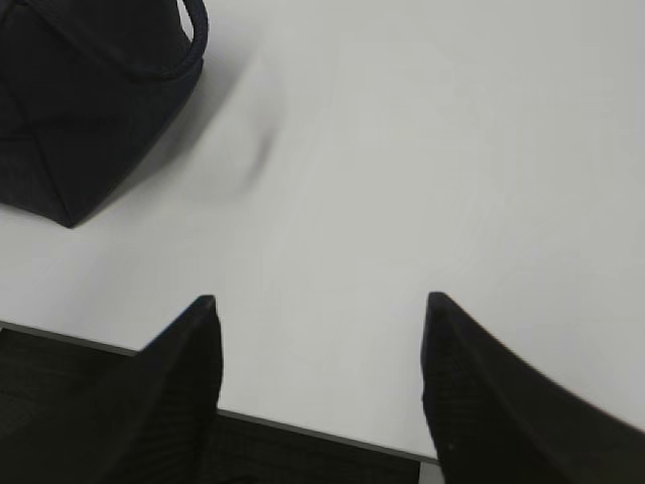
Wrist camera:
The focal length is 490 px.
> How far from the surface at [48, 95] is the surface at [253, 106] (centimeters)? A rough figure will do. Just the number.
19
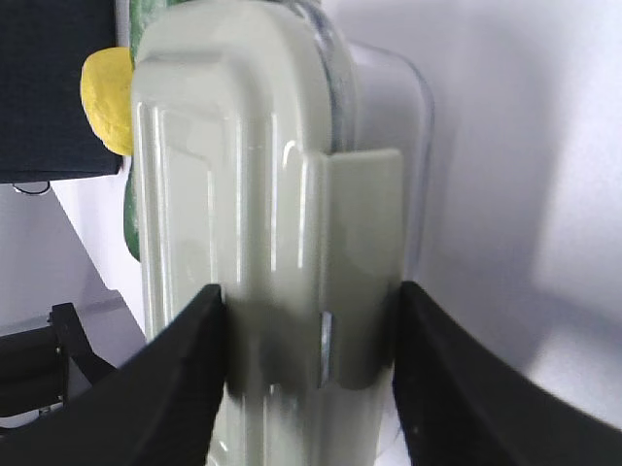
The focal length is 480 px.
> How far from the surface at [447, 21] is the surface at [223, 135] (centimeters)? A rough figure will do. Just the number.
7
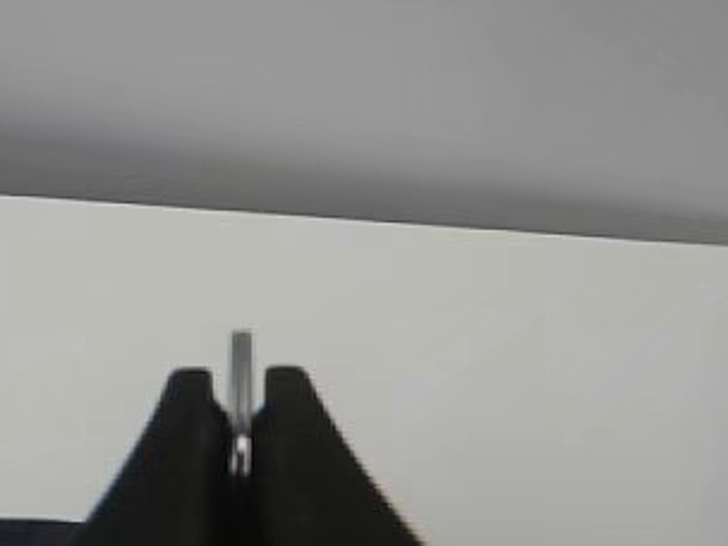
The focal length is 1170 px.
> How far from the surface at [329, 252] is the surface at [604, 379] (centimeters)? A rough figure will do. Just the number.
12
